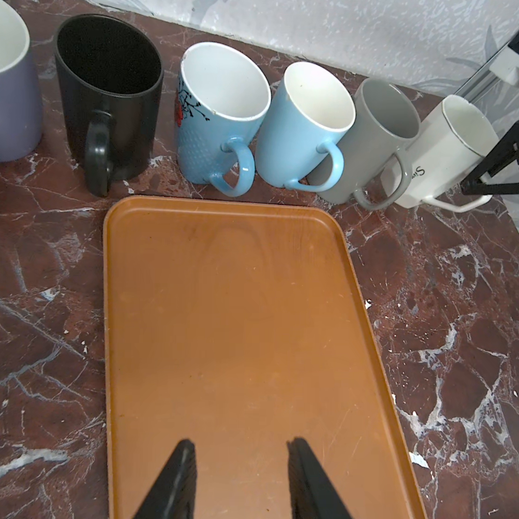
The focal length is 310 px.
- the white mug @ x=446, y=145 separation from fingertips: 38.6 cm.
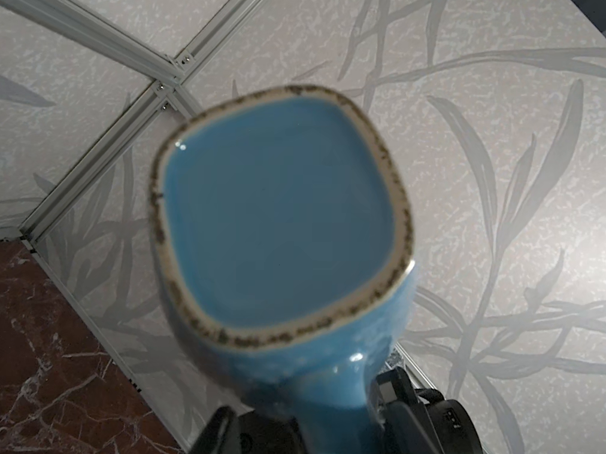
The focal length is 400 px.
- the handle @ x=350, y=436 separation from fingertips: 1.6 cm.
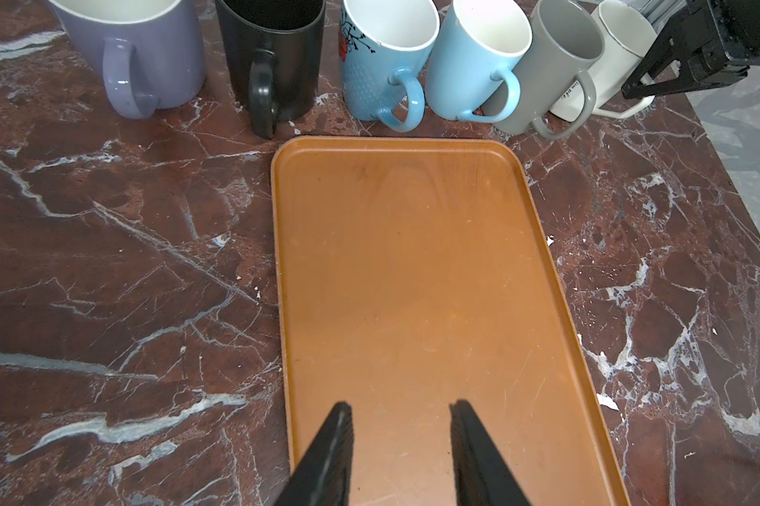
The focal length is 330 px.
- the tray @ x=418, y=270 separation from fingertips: 21.6 cm.
